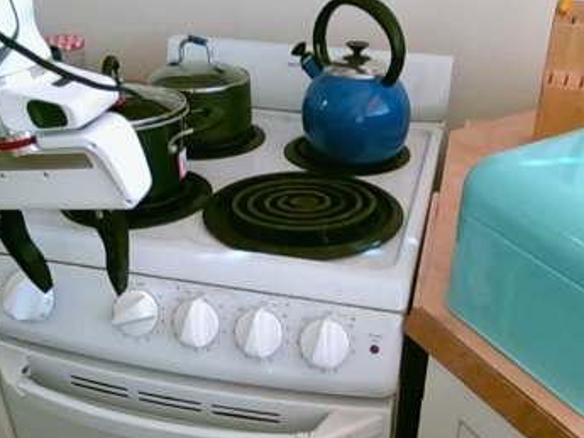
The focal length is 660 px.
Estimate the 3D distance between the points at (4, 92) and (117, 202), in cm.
11.9
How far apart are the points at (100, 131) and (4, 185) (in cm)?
12.1
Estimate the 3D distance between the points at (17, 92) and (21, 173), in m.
0.085
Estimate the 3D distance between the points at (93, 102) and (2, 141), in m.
0.086
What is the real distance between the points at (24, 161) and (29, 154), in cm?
1.0
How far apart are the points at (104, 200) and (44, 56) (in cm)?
12.4
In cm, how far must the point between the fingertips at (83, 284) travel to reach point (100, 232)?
8.3
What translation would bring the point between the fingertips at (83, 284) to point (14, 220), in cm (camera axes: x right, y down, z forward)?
-5.2, -6.1, -3.3
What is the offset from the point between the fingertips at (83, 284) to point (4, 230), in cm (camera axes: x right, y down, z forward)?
-6.4, -5.2, -2.7
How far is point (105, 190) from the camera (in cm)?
55.1
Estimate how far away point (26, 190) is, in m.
0.574
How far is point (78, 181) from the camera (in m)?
0.554
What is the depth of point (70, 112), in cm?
50.3
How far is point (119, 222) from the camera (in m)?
0.599
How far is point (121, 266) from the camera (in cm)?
61.5
